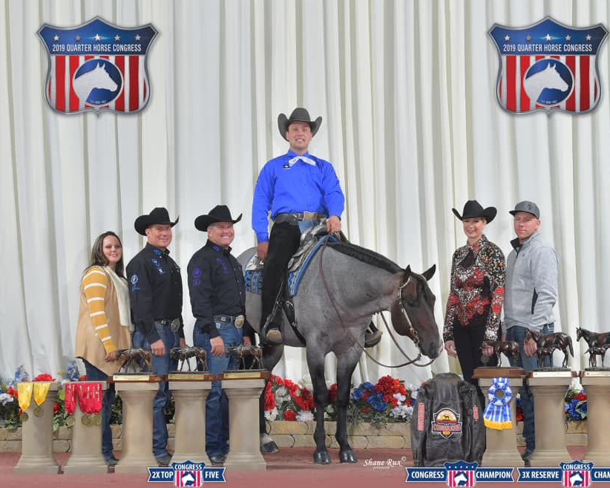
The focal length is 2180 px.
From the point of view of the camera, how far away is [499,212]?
19720 mm

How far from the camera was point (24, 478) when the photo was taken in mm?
13041

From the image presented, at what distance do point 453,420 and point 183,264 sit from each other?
21.0 feet

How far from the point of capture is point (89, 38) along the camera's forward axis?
65.9 ft

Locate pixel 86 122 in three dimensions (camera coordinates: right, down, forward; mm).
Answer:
(-1995, -1111, 19906)

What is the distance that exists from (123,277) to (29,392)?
1.71 metres

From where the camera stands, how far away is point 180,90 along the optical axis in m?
19.9

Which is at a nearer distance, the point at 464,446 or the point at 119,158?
the point at 464,446

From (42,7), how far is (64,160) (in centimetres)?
146

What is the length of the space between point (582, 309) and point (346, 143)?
2.58 m

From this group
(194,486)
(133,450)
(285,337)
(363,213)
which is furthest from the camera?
(363,213)

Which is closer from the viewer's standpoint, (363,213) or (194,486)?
(194,486)

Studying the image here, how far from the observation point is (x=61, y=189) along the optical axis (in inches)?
773

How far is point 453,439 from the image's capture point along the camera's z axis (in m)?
13.5

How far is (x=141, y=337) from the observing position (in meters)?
14.9

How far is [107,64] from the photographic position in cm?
2022

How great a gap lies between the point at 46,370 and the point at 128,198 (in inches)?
67.7

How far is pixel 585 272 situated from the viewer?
1951cm

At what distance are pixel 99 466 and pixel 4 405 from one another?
15.4 feet

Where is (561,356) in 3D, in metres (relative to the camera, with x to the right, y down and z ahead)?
(2.25, 0.99, 19.09)

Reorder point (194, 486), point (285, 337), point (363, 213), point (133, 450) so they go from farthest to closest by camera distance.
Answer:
point (363, 213) → point (285, 337) → point (133, 450) → point (194, 486)

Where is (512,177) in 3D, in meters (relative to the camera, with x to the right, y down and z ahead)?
(1.89, -0.60, 19.81)
